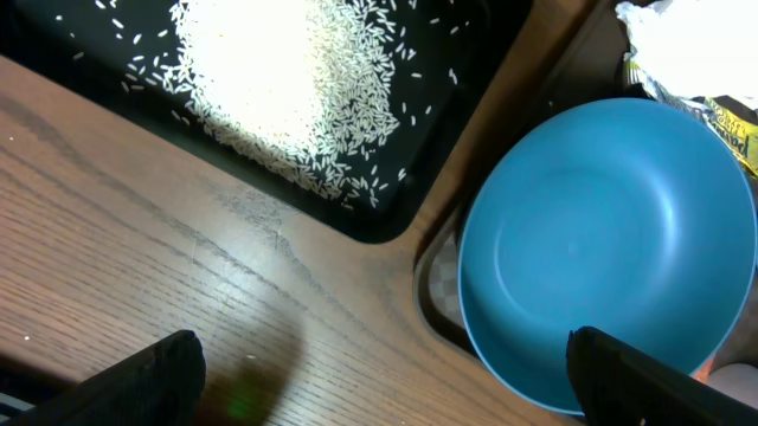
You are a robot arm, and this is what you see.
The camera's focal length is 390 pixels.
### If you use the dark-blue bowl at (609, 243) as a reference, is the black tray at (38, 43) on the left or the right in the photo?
left

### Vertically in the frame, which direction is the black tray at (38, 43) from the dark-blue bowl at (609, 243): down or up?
up

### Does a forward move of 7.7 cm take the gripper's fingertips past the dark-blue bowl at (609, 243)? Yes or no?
no

